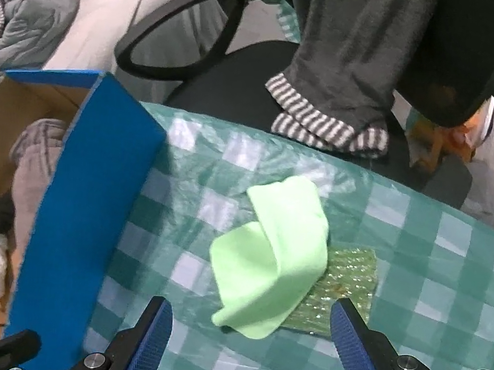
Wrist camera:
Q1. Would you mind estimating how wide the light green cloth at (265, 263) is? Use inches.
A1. 3.1

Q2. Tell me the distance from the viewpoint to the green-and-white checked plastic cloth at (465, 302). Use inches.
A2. 8.0

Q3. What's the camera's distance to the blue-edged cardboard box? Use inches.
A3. 8.6

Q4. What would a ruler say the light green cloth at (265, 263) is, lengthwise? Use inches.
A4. 5.5

